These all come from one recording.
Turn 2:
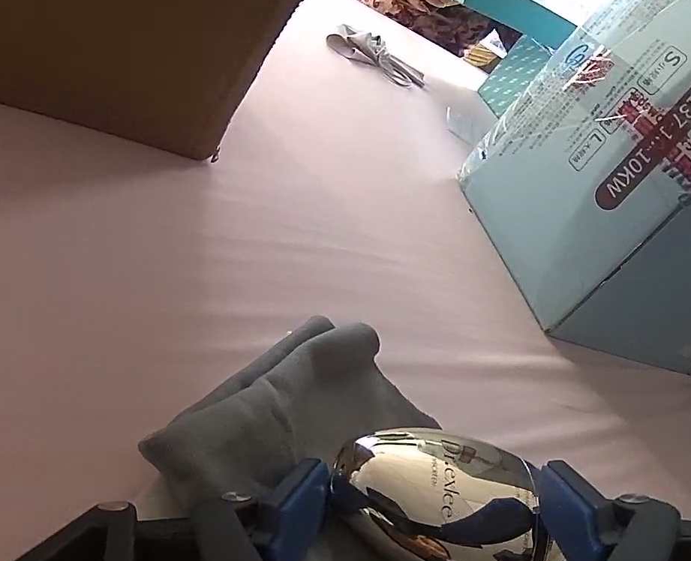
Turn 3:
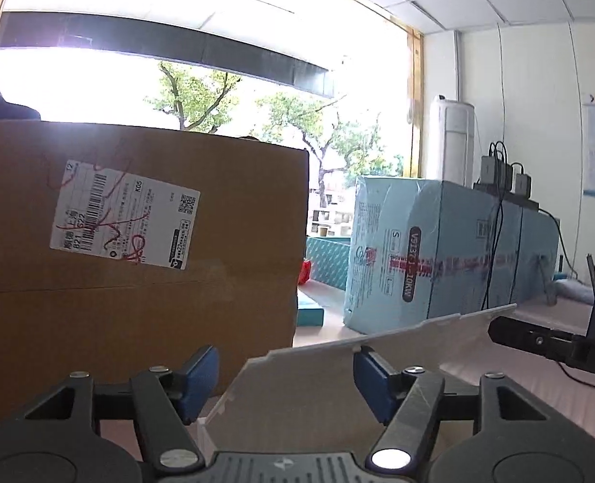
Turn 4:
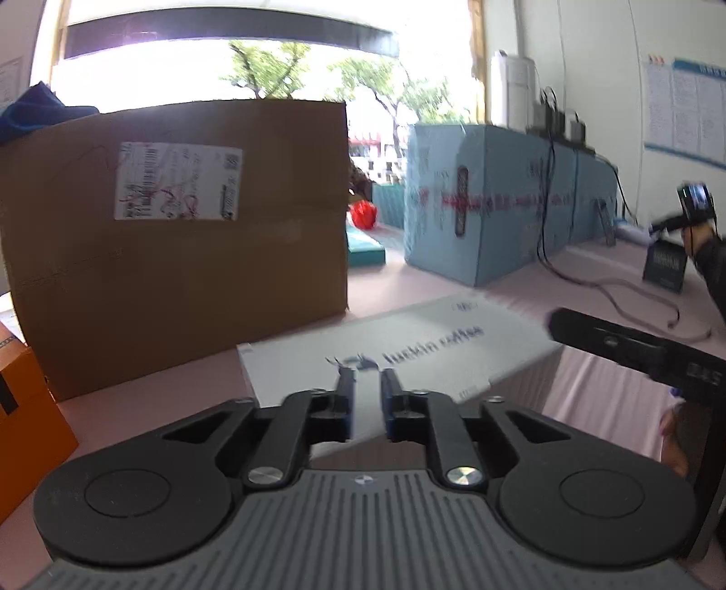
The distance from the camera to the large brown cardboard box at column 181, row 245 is 12.2 inches.
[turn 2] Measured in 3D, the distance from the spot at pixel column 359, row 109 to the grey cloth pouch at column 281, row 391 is 13.7 inches.
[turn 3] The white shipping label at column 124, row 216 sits 11.6 inches from the camera.
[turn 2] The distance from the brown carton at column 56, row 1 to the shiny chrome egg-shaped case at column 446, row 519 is 9.7 inches.
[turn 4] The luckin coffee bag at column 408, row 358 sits 8.4 inches from the camera.
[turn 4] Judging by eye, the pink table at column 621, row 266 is 28.2 inches from the camera.
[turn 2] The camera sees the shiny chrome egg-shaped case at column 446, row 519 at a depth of 5.3 inches.
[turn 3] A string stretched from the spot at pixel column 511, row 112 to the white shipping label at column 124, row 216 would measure 121.3 inches.
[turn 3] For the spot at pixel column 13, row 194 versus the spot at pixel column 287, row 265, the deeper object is the spot at pixel column 287, row 265.
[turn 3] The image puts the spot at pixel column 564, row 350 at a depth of 6.7 inches.
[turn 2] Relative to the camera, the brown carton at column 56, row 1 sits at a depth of 7.7 inches.
